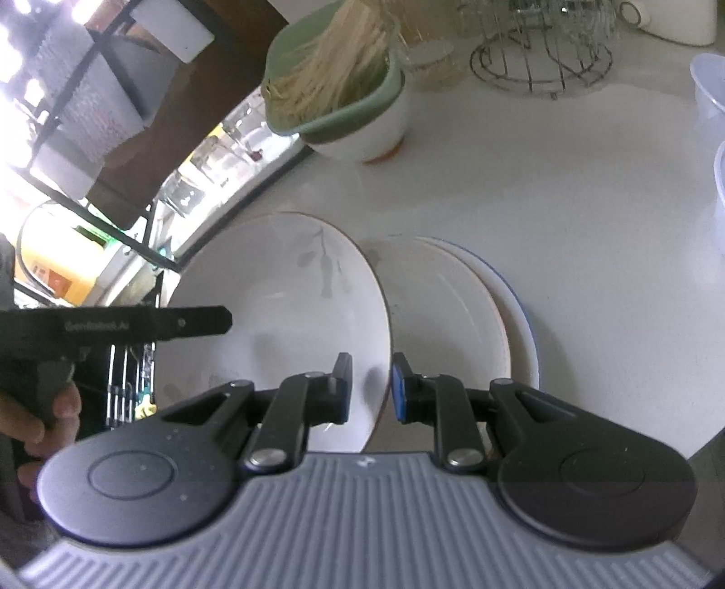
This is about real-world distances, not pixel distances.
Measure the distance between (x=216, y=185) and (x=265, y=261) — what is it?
1.073 feet

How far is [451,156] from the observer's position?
0.921 feet

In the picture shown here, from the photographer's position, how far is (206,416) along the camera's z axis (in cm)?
7.4

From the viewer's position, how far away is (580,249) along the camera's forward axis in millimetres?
191

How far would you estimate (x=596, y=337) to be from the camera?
16.4 cm

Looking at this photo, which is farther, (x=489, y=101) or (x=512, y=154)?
(x=489, y=101)

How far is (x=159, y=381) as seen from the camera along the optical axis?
17.7 centimetres

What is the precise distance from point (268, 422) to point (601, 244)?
221 mm

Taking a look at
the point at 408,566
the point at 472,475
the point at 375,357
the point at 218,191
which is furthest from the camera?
the point at 218,191

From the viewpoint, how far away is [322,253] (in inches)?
6.97

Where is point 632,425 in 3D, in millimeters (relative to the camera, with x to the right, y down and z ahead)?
(150, 83, 131)

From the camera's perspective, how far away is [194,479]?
45 mm

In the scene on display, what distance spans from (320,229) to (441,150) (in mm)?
176

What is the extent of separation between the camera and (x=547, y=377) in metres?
0.17

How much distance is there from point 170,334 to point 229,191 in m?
0.34

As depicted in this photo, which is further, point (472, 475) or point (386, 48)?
point (386, 48)

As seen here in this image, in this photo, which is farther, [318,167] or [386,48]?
[318,167]

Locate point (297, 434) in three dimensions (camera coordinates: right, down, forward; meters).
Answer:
(-0.015, 0.032, 0.063)

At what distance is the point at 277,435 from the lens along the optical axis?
0.06 meters

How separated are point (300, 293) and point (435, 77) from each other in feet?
0.97

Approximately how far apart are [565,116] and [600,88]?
0.07 metres

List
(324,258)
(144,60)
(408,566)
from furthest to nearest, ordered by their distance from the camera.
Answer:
1. (144,60)
2. (324,258)
3. (408,566)

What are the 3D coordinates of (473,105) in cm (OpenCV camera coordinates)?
(10.7, -17.7, 29.5)
